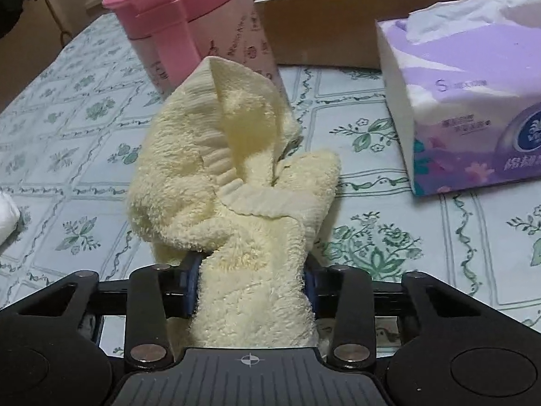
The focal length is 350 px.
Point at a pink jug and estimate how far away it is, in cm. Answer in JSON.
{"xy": [189, 8], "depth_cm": 16.6}
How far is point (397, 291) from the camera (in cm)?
8.3
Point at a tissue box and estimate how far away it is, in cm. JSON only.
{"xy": [488, 104], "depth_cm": 12.1}
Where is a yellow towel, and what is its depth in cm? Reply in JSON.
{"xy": [212, 188], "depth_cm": 13.3}
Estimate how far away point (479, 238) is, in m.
0.137
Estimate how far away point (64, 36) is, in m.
1.476
